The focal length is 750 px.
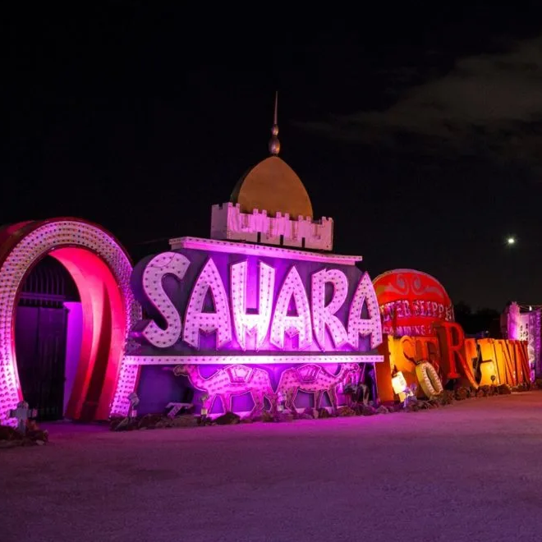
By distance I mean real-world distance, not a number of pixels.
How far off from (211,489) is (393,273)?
1731 centimetres

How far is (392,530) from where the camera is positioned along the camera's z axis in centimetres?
697

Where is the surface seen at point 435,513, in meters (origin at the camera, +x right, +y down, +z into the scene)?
(1.67, 2.47, 7.64)

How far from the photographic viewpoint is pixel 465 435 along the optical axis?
14355mm

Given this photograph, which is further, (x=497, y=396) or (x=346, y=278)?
(x=497, y=396)

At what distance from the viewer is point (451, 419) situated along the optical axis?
58.1ft

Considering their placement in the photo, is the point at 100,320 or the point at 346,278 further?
the point at 346,278

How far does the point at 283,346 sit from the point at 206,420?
3.45 meters

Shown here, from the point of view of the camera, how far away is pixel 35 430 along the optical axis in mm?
12510

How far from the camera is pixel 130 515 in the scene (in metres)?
7.35

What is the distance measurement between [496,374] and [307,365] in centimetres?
1209

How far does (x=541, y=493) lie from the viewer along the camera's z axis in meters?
8.73

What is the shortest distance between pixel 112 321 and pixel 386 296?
37.4ft

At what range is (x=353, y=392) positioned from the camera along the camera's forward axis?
64.4 feet

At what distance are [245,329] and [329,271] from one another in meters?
3.12

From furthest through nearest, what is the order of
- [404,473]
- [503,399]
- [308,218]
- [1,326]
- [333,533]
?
[503,399] > [308,218] > [1,326] > [404,473] > [333,533]

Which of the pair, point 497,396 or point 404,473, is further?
point 497,396

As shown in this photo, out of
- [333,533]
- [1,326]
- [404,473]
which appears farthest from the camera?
[1,326]

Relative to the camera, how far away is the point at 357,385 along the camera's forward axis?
20.0 m

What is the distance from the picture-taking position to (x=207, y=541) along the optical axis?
6.45 metres

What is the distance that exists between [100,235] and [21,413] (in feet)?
14.2

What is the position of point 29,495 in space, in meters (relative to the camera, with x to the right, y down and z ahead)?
(-2.63, 2.45, 8.17)

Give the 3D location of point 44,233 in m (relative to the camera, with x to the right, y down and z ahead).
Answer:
(-4.27, -0.71, 14.17)
